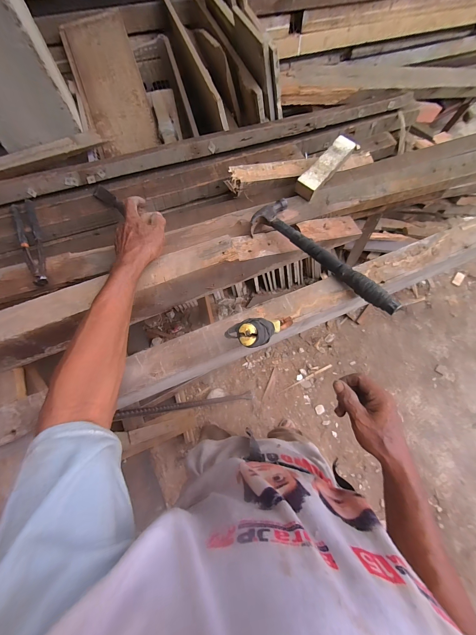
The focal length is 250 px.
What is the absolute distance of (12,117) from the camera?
0.608 metres

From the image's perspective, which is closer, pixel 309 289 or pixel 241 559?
pixel 241 559

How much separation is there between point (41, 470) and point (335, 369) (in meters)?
1.367

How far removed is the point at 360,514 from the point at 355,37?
157.2cm

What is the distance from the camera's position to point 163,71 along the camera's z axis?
801 mm

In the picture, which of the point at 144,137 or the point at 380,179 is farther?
the point at 144,137

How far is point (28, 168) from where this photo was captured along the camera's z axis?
65.6cm

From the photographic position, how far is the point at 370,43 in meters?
1.057

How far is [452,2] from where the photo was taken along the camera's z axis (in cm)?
100.7

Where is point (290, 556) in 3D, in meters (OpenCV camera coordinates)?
(0.042, 0.190, 0.201)

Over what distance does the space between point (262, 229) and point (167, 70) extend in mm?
689

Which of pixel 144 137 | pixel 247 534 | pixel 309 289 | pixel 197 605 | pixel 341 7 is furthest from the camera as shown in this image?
pixel 341 7

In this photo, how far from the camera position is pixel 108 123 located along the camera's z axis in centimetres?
71.9

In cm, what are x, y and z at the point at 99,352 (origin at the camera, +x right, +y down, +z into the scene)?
(-17.9, 4.6, 32.5)

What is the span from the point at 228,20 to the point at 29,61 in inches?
18.74

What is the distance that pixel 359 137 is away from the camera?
0.660m

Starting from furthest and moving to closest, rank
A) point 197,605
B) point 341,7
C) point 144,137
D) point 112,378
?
point 341,7, point 144,137, point 112,378, point 197,605

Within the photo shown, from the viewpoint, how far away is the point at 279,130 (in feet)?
1.990

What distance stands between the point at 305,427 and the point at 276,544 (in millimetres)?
1148

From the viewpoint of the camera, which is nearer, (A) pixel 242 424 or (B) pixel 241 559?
(B) pixel 241 559

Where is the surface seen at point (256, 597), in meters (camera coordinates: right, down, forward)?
(0.012, 0.185, 0.167)

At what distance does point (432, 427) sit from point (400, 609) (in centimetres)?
141.9

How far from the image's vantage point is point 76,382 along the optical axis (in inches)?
11.62
